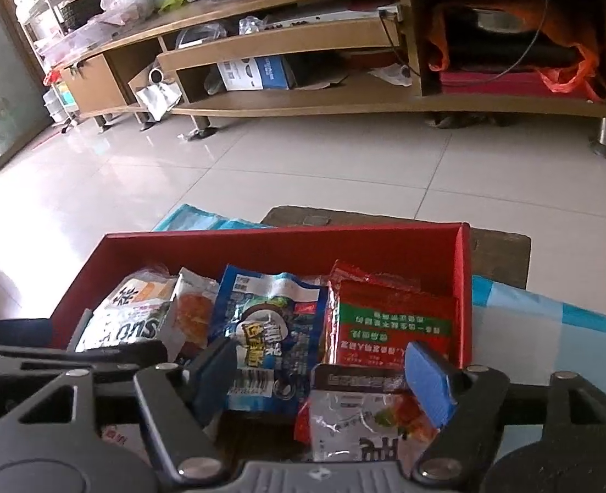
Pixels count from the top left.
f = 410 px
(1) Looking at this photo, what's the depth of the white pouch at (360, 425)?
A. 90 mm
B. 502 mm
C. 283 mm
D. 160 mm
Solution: D.
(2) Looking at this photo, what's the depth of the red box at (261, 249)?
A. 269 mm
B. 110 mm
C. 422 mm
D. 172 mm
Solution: A.
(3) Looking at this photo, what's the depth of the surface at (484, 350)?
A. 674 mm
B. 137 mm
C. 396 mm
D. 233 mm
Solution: D.
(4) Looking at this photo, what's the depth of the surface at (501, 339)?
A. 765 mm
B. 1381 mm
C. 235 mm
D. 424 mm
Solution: C.
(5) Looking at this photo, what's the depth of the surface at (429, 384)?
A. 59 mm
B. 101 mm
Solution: B.
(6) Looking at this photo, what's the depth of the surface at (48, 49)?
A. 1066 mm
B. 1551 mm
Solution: B.
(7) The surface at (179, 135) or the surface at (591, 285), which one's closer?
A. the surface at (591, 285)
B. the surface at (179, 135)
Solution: A.
